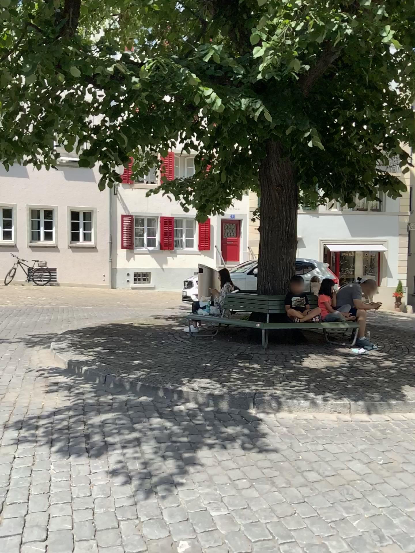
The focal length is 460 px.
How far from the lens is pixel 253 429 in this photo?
12.1 feet

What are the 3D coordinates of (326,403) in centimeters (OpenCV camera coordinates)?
(108, 118, 423)

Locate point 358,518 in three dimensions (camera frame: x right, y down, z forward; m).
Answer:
(0.83, 1.34, 2.53)

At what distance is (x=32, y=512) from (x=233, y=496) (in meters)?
1.13

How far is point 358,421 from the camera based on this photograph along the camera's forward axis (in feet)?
12.5

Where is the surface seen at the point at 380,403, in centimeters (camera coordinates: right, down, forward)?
(155, 116, 415)

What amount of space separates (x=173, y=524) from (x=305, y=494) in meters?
0.82

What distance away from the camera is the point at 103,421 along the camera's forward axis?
3.82 metres

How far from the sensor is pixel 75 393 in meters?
4.52

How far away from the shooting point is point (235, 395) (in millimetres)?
4477

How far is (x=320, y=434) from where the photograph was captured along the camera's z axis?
3596 mm

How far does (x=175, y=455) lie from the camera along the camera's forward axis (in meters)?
3.21

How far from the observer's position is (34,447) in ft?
10.9

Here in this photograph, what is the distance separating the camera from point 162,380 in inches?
194
